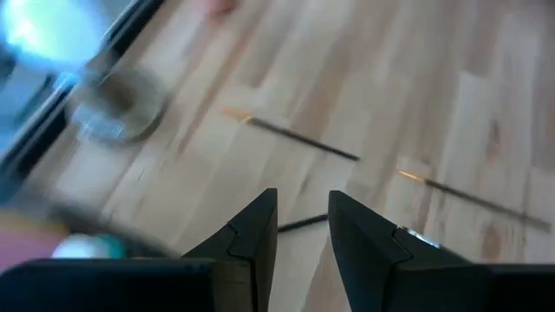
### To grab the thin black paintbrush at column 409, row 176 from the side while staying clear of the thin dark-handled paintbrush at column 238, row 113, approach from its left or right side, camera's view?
right

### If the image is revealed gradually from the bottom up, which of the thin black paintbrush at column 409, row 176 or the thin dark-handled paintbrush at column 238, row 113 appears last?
the thin dark-handled paintbrush

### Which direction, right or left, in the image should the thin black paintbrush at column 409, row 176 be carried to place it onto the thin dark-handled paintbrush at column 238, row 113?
left

